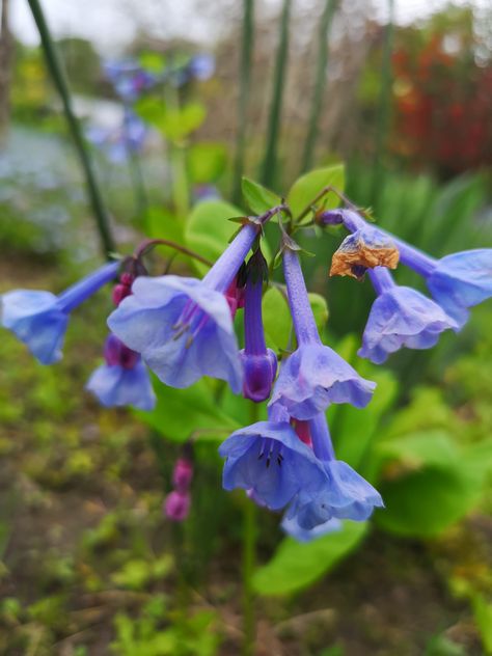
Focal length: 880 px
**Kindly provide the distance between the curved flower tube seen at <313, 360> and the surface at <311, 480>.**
1.7 cm.

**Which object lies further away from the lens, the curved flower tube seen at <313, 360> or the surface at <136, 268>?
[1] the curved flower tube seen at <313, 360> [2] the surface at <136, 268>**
2

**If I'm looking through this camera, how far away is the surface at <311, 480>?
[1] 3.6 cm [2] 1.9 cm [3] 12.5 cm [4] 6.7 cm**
3

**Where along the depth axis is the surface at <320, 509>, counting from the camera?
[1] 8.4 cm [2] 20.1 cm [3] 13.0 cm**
3

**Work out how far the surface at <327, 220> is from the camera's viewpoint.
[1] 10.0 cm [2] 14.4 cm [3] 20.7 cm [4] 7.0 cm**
2

